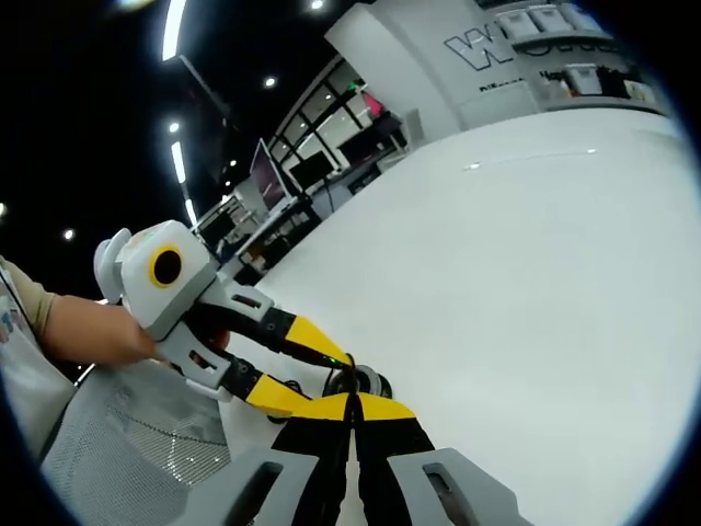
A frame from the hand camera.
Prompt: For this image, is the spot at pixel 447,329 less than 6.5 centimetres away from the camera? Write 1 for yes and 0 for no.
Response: 0

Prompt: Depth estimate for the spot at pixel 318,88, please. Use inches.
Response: 106.2 inches

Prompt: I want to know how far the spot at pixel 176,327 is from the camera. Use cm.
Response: 11.9 centimetres

